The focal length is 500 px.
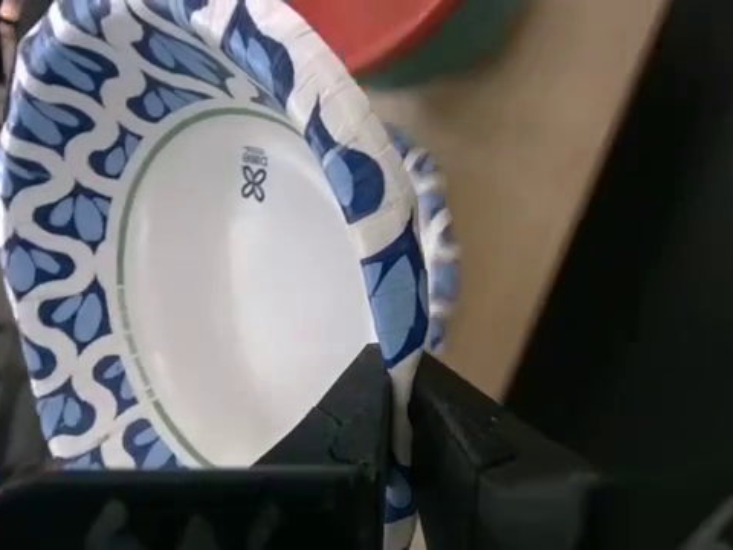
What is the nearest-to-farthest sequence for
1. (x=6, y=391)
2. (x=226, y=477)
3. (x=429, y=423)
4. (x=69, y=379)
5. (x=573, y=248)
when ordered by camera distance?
(x=226, y=477) < (x=429, y=423) < (x=69, y=379) < (x=573, y=248) < (x=6, y=391)

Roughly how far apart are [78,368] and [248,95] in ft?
0.378

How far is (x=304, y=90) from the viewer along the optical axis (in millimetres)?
92

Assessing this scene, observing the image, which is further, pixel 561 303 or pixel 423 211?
pixel 561 303

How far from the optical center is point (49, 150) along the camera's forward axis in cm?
15.8

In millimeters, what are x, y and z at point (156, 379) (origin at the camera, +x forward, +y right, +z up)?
(182, -79, -39)

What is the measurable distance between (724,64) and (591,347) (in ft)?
0.470

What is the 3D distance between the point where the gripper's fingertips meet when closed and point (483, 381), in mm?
167

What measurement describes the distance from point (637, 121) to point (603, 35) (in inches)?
1.73

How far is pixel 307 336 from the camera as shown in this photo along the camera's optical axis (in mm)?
153

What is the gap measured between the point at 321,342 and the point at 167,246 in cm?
7.1

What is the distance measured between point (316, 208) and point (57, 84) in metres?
0.089

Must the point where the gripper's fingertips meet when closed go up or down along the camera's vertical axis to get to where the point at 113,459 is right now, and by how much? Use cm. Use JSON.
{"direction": "down", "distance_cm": 4.4}

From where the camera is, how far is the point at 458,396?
3.10 inches

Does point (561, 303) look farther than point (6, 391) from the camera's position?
No

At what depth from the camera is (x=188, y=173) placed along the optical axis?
16.3cm

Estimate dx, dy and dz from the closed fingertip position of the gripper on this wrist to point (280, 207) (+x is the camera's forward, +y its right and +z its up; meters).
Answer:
(0.039, -0.032, 0.041)

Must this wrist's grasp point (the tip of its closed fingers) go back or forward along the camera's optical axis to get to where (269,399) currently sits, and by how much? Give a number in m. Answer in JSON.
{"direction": "forward", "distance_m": 0.057}

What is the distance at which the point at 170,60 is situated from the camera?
0.135 meters

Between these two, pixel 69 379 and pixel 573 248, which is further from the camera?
pixel 573 248

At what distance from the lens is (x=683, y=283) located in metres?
0.237

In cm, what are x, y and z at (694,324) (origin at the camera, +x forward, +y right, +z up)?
(23.5, 15.3, -2.3)

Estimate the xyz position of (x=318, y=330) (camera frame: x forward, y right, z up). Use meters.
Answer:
(0.150, -0.015, -0.017)

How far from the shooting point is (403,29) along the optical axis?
0.663 ft

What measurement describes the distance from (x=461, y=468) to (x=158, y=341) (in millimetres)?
150

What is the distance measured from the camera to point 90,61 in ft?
0.459

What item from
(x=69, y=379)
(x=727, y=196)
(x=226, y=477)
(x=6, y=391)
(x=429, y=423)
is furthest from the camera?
(x=6, y=391)
